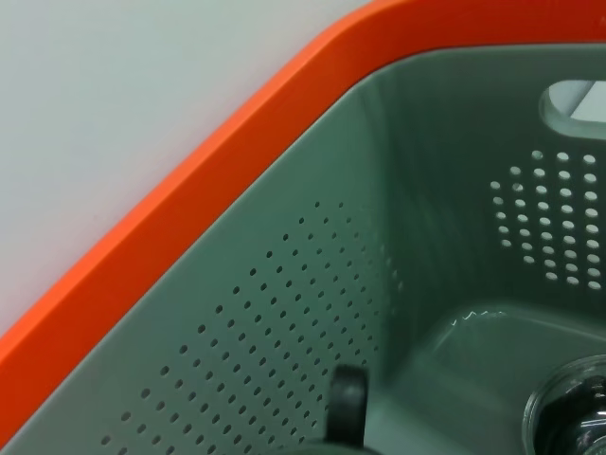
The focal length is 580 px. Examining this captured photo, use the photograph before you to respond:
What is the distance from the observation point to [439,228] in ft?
0.956

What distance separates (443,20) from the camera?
212mm

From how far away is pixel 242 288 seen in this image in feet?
0.746

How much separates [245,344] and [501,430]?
0.465ft

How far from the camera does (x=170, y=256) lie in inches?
7.90

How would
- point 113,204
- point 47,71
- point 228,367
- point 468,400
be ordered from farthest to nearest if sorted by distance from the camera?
1. point 468,400
2. point 228,367
3. point 113,204
4. point 47,71

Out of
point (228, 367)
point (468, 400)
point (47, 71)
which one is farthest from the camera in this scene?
point (468, 400)

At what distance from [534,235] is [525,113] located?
0.235 feet

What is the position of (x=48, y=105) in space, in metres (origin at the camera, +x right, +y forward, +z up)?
(-0.074, 0.173, 0.037)

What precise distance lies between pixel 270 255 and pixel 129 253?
6.1cm

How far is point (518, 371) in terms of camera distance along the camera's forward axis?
0.303m

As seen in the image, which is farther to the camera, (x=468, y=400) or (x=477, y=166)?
(x=468, y=400)

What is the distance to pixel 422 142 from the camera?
0.836 ft

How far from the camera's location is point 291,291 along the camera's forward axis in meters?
0.247

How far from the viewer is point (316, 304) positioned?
10.27 inches

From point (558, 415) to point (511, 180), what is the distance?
10.6cm

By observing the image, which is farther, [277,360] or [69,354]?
[277,360]

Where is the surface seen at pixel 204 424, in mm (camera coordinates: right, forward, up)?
(-38, 235, -78)

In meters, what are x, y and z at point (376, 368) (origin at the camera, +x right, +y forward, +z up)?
(0.043, 0.311, -0.074)

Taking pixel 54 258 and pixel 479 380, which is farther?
pixel 479 380

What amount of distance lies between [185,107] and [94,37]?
0.039 metres

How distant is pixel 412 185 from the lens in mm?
272

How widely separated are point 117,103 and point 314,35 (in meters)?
0.083
